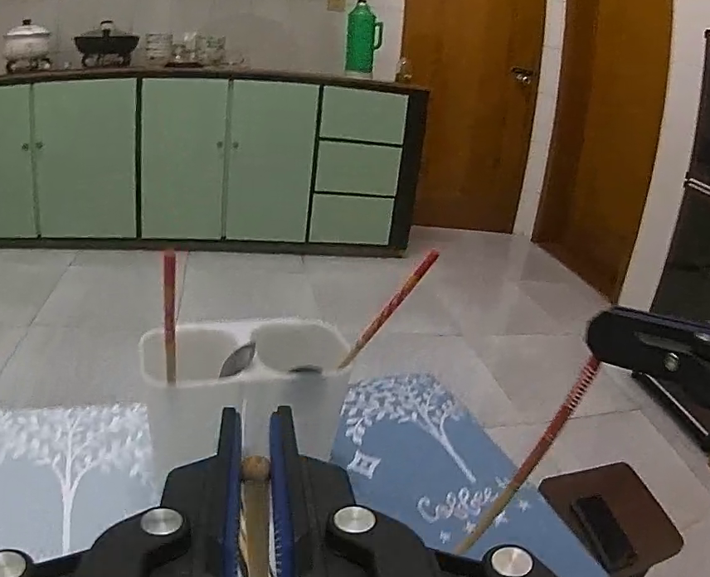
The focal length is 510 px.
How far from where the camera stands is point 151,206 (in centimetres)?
199.4

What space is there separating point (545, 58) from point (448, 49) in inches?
25.18

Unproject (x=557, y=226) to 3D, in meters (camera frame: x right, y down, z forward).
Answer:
(1.261, -0.370, 2.947)

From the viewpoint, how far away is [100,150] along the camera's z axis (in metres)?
1.833

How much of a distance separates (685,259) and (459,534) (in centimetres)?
154.4

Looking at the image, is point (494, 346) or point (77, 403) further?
point (494, 346)

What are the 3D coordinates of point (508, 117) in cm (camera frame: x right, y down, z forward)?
(93.3, -98.3, 278.0)

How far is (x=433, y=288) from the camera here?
6.945ft

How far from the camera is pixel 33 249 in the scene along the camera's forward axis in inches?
74.82

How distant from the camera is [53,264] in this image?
180.9 centimetres

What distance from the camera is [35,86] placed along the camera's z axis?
5.373ft

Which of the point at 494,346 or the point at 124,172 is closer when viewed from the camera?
the point at 494,346

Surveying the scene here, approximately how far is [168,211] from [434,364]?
125.5 centimetres

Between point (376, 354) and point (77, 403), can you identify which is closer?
point (77, 403)

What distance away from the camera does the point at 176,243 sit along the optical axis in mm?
2094

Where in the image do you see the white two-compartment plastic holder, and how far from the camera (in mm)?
(245, 381), 325 mm

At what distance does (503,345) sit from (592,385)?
0.364 meters

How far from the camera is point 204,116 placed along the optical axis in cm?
188.6
